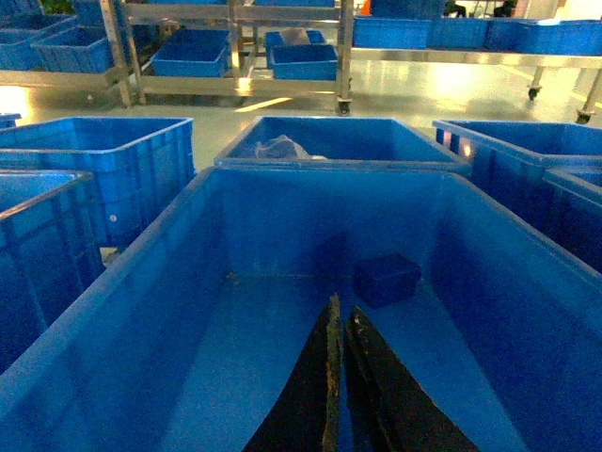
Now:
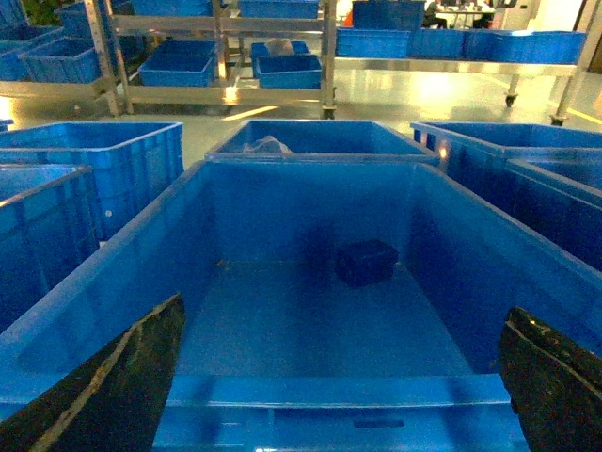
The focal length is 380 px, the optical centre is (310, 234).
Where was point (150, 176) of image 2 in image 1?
[159, 177]
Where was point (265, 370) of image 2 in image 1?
hidden
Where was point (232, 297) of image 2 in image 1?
[241, 316]
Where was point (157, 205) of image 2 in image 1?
[157, 228]
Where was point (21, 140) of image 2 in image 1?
[27, 137]
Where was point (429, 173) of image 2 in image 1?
[459, 185]
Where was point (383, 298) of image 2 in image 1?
[404, 322]
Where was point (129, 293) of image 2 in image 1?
[120, 339]
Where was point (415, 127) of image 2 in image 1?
[438, 126]
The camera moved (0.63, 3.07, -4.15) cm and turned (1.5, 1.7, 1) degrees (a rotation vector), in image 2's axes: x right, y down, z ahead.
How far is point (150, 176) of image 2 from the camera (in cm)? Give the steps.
In image 1: (159, 177)
Lens distortion: small
Without the rotation = (159, 177) rotated by (-1.5, -1.7, -1) degrees = (145, 189)
Disparity in y = 189 - 176 = 13 px
Pixels from centre = 189 - 234 = -45 px
Depth = (focal length * move down - pixels from centre * move ahead) / disparity = (380 * 3.07 - (-45) * (-4.15)) / 13 = (1166.6 - 186.75) / 13 = 979.85 / 13 = 75.4 cm
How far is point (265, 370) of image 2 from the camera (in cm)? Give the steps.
In image 1: hidden, so can't triangulate
Estimated depth ~ 38.4 cm
